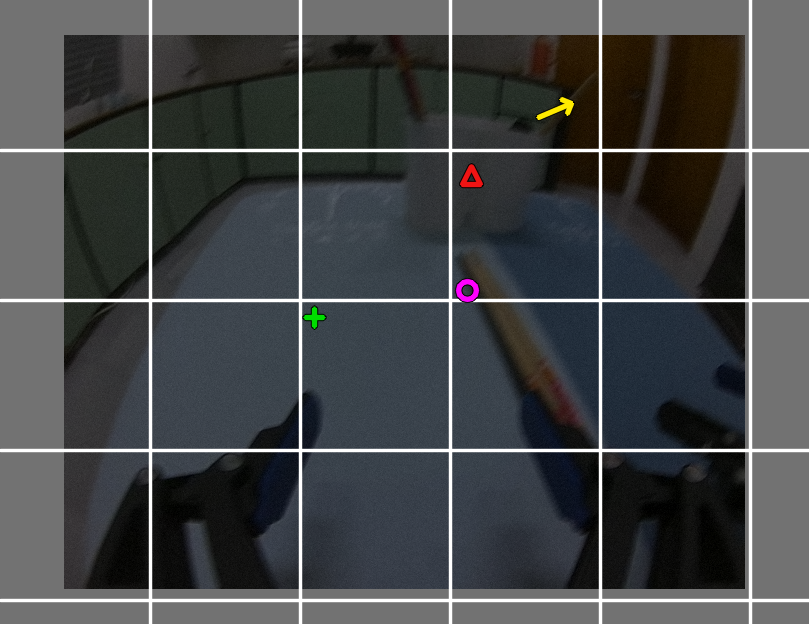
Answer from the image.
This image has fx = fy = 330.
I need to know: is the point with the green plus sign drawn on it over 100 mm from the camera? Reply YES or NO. YES
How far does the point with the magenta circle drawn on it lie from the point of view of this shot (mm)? 270
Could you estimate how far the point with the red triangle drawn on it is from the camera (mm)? 314
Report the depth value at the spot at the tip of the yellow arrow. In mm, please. 241
